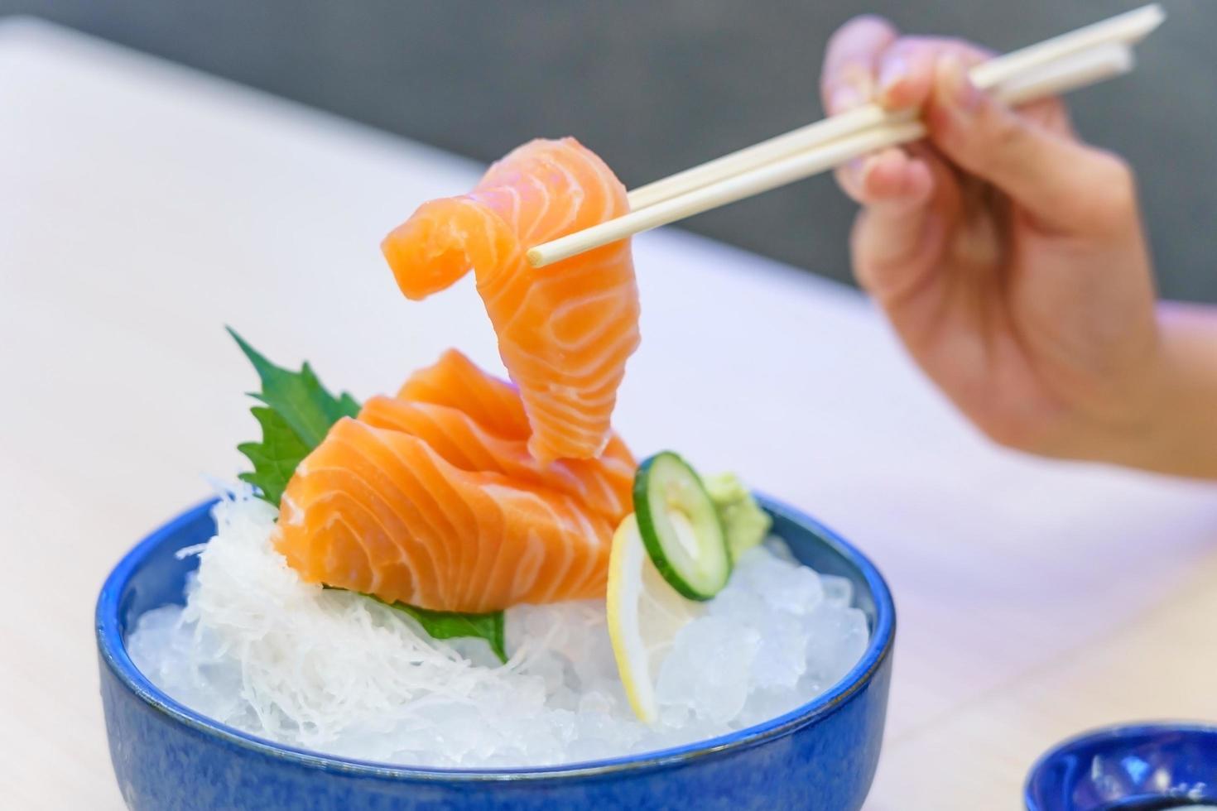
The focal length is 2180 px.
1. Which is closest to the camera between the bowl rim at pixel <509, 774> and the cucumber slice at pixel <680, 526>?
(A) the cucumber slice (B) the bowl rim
(B)
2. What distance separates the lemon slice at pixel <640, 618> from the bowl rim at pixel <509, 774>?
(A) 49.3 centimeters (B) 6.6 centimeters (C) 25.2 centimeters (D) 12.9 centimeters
(B)
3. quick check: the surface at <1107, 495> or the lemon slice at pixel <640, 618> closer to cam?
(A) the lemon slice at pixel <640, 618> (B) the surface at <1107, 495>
(A)
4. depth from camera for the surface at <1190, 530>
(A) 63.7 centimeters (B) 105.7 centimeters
(A)
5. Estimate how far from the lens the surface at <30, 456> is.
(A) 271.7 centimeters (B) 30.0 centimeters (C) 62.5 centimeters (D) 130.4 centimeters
(C)
